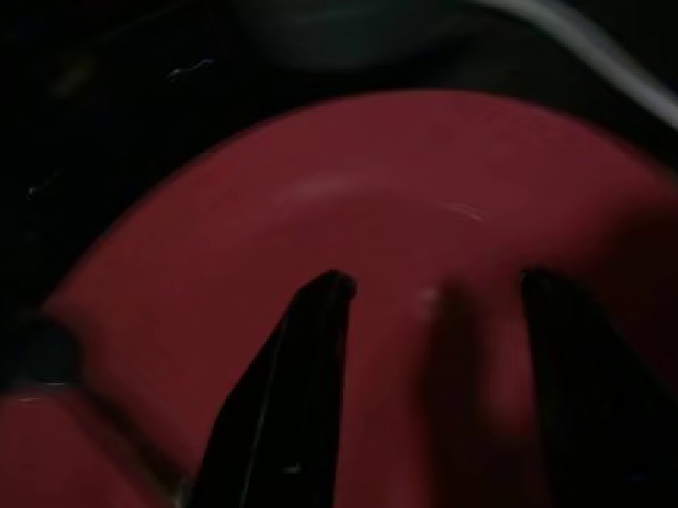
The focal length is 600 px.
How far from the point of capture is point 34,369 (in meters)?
0.182

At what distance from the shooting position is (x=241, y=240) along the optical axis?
208 millimetres

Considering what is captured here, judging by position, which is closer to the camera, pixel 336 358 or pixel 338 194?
pixel 336 358

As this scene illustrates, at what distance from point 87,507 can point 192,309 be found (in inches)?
2.45

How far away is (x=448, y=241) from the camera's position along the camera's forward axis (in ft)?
0.623

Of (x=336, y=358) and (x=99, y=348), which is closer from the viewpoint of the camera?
(x=336, y=358)

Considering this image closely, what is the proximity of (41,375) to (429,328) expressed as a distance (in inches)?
4.46

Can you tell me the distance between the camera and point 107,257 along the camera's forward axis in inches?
7.83

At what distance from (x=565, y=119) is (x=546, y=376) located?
111mm

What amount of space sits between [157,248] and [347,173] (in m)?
0.068

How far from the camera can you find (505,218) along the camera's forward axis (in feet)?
0.599

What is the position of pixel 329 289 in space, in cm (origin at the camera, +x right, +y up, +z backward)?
(-0.1, -0.6, -9.9)

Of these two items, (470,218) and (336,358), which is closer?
(336,358)

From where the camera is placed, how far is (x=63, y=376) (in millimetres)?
182

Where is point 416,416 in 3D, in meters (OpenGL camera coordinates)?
(0.020, -0.043, -0.158)

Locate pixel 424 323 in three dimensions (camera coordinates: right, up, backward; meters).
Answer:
(0.026, -0.021, -0.179)

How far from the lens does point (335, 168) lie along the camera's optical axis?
20.8cm

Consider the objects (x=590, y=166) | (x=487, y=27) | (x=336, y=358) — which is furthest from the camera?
(x=487, y=27)

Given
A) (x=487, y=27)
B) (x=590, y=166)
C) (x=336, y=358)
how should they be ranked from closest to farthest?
(x=336, y=358) → (x=590, y=166) → (x=487, y=27)

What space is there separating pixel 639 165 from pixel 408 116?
2.96 inches

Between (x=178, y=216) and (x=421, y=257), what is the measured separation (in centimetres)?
8.4

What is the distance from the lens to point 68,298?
0.193 m

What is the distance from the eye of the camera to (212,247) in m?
0.207
